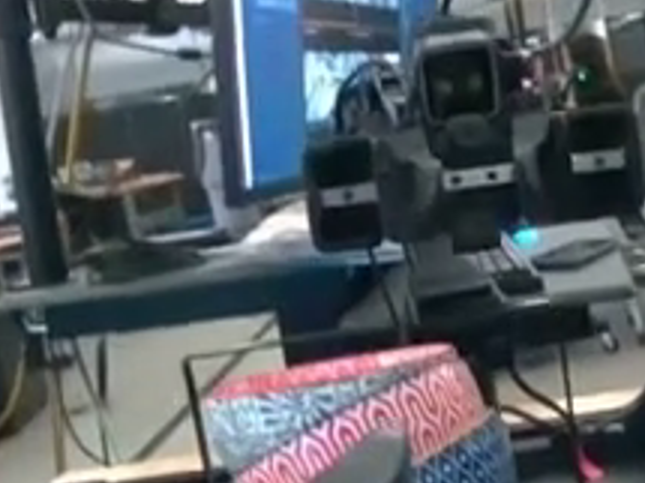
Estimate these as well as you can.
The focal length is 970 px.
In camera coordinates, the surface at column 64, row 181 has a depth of 1.330 metres.
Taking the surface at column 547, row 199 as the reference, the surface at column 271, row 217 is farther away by 0.780 metres.
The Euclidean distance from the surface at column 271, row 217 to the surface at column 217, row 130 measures 0.279 metres.
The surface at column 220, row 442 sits 0.420 metres from the camera.
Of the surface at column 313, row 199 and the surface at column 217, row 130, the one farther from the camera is the surface at column 217, row 130.
